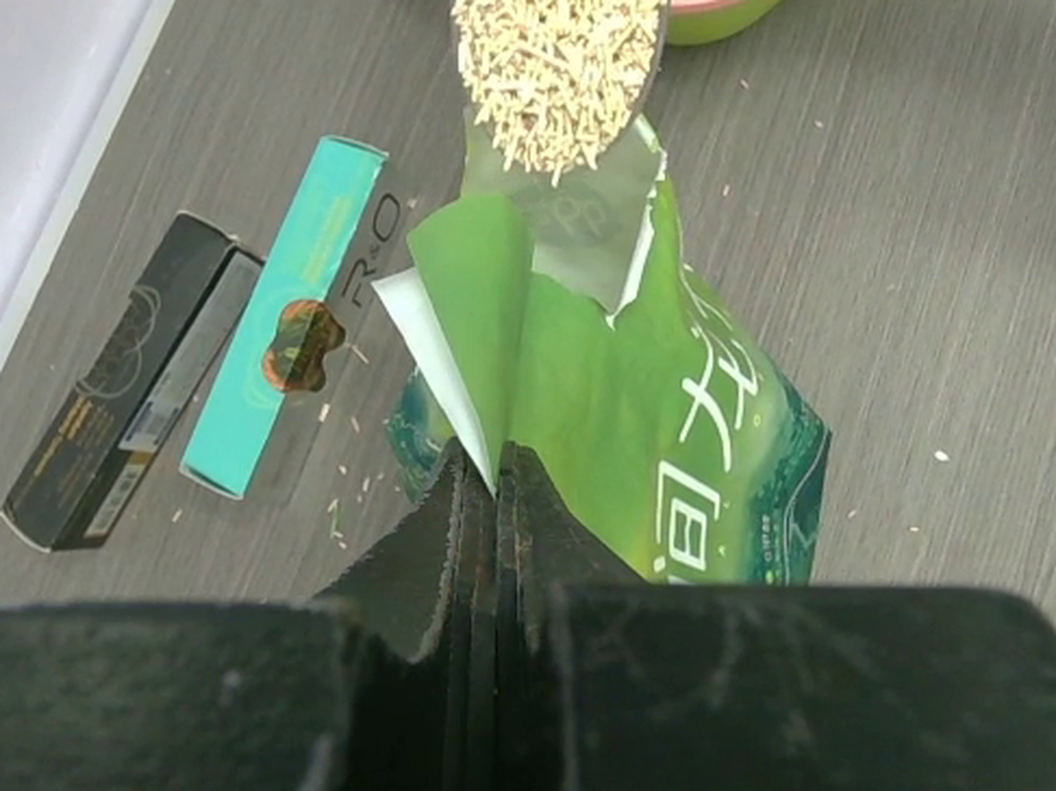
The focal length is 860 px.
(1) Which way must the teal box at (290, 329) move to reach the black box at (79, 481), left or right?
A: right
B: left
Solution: B
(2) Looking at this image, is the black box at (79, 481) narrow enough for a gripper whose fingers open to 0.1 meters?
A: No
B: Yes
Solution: B
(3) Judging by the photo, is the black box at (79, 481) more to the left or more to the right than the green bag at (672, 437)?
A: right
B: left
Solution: B
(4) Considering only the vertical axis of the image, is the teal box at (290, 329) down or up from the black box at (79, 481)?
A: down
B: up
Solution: B
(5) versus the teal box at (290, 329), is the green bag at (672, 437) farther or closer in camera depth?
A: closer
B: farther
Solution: A
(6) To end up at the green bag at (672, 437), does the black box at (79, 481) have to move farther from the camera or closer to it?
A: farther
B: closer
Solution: B
